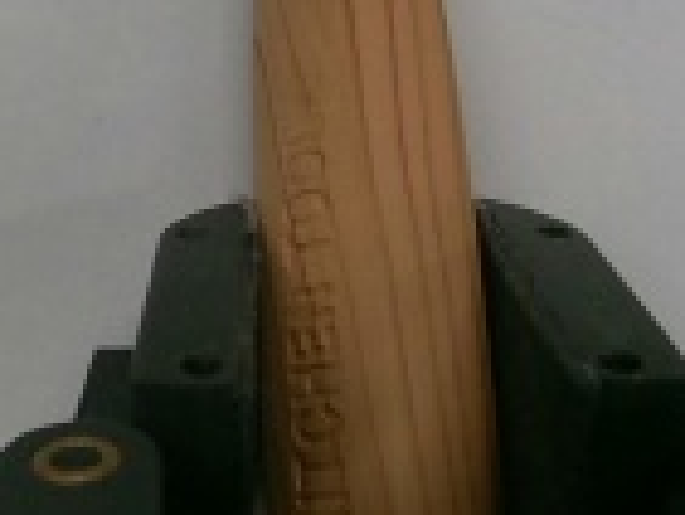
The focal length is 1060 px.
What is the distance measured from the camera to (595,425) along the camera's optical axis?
0.237 feet

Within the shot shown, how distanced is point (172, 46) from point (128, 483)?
62mm

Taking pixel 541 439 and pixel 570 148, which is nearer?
pixel 541 439

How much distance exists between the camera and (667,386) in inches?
2.83

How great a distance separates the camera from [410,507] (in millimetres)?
80

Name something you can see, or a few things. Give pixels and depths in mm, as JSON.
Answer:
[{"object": "wooden handle", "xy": [376, 255], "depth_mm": 84}]

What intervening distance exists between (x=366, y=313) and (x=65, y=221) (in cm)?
4.2

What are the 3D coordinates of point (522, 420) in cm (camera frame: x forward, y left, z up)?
(8.2, -1.3, -1.2)

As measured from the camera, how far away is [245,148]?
113 mm

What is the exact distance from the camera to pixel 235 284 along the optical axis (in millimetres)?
82

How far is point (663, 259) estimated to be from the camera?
11.5 cm

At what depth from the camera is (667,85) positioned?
0.390 ft

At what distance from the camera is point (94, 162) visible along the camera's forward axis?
0.111m

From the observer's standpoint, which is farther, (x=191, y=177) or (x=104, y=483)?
(x=191, y=177)

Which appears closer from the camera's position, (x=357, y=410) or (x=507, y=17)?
(x=357, y=410)

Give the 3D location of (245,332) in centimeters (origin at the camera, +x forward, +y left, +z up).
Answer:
(7.6, 0.7, -0.5)

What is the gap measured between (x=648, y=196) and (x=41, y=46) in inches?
2.67

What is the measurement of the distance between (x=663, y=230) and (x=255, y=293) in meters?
0.052
